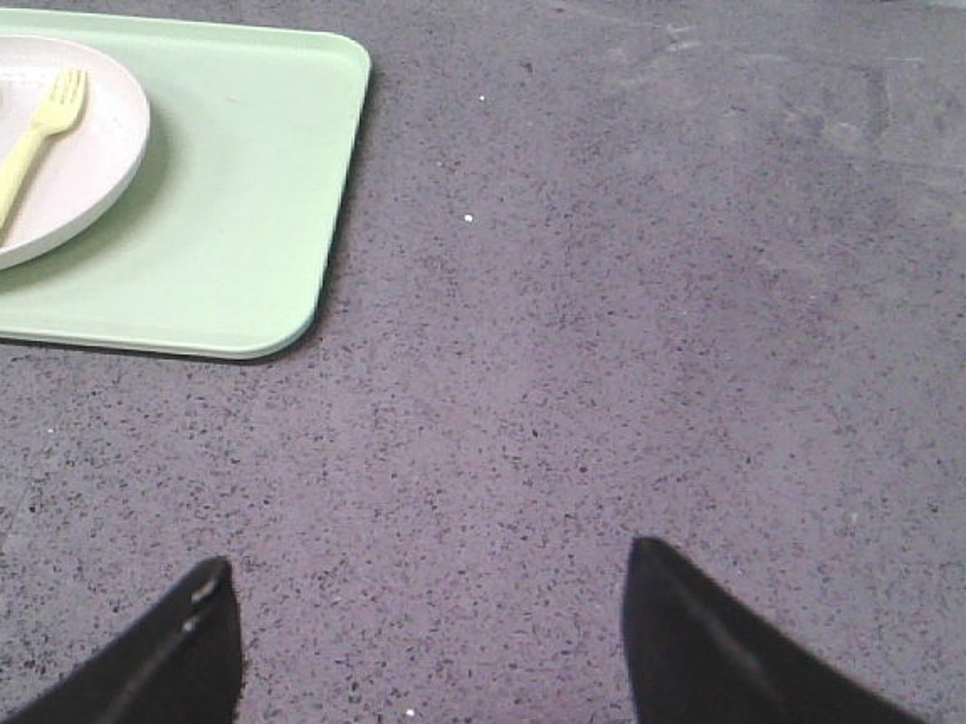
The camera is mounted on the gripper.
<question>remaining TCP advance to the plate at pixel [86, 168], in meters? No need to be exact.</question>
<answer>Roughly 0.38 meters ahead of the tips.</answer>
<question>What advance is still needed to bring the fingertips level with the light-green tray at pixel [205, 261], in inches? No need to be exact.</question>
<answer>Something like 13 inches.</answer>
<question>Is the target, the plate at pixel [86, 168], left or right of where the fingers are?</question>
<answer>That's left.</answer>
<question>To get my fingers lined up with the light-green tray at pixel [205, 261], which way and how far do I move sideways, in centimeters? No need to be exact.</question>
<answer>12 centimeters to the left to line up with the light-green tray at pixel [205, 261].</answer>
